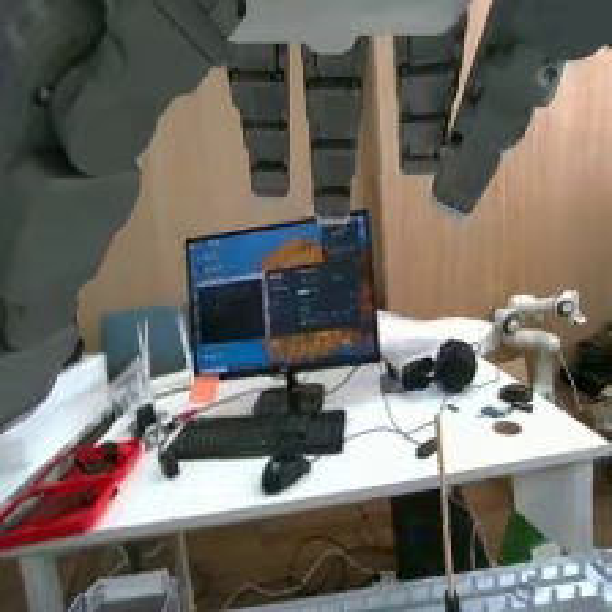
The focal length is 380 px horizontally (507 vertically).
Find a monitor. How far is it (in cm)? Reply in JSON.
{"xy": [288, 299], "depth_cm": 108.1}
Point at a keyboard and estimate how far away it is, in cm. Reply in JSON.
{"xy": [321, 433], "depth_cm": 89.6}
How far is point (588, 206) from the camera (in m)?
2.634
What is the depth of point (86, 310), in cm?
276.9
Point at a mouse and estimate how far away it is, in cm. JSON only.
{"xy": [282, 474], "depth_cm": 74.7}
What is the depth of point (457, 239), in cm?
255.7
